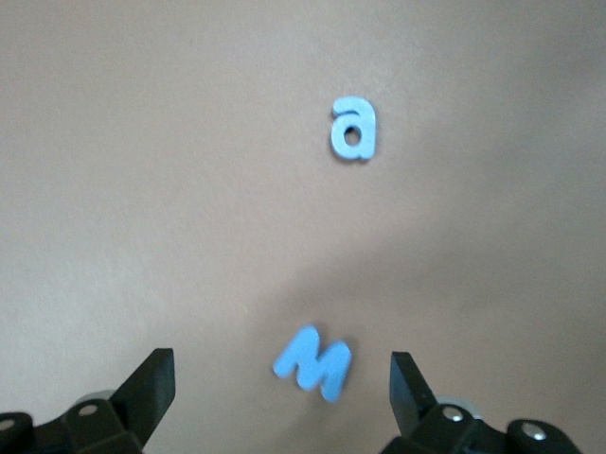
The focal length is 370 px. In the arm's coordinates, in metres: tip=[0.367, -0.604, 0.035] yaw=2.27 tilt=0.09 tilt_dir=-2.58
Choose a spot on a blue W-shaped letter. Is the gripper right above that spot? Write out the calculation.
Blue W-shaped letter: pixel (327, 369)
Going straight down, the gripper lands at: (286, 344)
Gap right in the image ≈ 0.022 m
Gap up in the image ≈ -0.014 m
Image right, in the arm's axes = (cos(yaw), sin(yaw)) = (cos(2.27), sin(2.27)) = (-0.644, 0.765)
Image up, in the arm's axes = (-sin(yaw), cos(yaw)) = (-0.765, -0.644)
Move = gap right × image right + gap up × image up = 0.022 × (-0.644, 0.765) + (-0.014) × (-0.765, -0.644) = (-0.003, 0.026) m
New position = tip + move = (0.367, -0.604) + (-0.003, 0.026) = (0.364, -0.578) m
Distance to move = √((-0.003)² + 0.026²) = 0.026 m
Lined up (within 0.02 m)? 0.026 ≥ 0.02, so no
